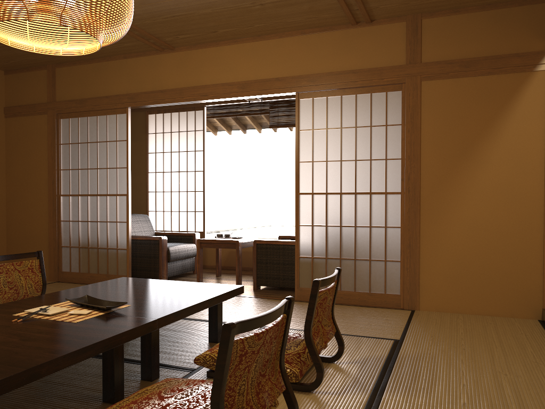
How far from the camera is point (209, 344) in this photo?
3030 millimetres

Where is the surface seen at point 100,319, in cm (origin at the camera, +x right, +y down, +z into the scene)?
(-81, 50, 223)

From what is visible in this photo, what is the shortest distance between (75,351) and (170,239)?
4.47 m

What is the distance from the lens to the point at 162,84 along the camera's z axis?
16.1 feet

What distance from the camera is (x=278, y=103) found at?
20.6 ft

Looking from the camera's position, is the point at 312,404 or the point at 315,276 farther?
the point at 315,276

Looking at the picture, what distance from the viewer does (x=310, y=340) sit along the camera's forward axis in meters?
2.25

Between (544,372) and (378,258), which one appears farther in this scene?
(378,258)

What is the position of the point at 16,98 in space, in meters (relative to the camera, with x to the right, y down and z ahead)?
(-3.06, -1.38, 5.64)

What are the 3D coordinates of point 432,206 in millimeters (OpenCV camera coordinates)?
(1343, -64, 3962)

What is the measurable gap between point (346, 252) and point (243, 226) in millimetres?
4157

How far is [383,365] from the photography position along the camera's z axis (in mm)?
2653

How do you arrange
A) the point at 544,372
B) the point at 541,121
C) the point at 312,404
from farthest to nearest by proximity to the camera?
the point at 541,121 > the point at 544,372 > the point at 312,404

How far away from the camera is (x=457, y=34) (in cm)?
386

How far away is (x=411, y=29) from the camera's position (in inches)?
157

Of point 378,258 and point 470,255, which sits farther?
point 378,258

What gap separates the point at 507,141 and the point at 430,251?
106 centimetres

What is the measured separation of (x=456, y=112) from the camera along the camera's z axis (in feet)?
12.7

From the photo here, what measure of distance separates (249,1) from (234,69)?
0.93m

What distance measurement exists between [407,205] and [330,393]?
2.17 metres

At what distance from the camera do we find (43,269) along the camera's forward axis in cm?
359

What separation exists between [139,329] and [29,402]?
612 mm

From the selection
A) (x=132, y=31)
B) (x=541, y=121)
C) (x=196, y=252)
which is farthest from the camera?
(x=196, y=252)
